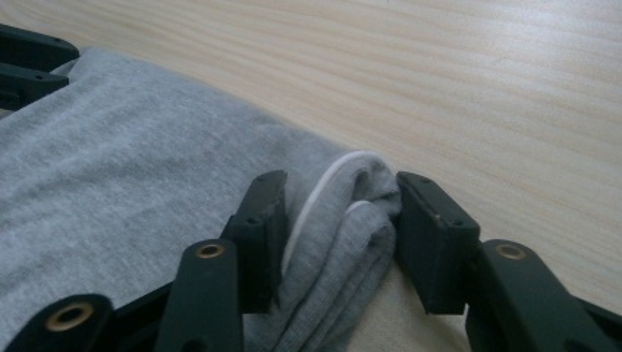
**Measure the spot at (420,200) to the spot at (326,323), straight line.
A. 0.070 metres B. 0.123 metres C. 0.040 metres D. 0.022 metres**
C

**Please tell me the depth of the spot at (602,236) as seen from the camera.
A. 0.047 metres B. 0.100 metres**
B

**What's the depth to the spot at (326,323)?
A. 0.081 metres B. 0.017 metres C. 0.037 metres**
A

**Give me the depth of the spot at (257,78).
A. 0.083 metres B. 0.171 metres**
B

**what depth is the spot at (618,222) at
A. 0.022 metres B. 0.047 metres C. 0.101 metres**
C

